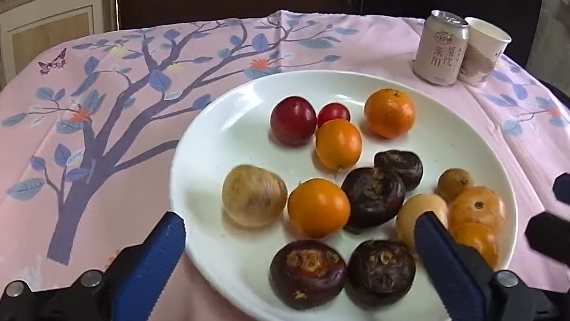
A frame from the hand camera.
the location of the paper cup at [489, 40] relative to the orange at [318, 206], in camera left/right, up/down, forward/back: 24.0 cm right, 16.3 cm up and 16.4 cm forward
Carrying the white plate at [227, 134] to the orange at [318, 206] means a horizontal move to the right in the frame.
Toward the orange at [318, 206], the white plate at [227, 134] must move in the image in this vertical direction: down.
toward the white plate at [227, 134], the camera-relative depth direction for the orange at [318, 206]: farther
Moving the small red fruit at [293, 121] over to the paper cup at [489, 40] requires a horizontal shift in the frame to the right.
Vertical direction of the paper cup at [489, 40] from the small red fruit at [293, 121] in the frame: up
